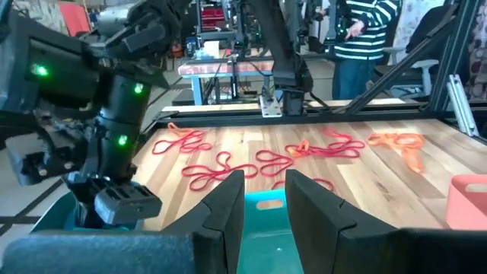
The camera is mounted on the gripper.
Along the gripper's pointing direction, the teal basket located at (269, 257) lies ahead of the fingertips by 121 millimetres.
I need to move sideways to line up with the teal basket located at (269, 257), and the move is 18 millimetres right.
In this camera frame, the fingers aim at the teal basket located at (269, 257) once they move down.
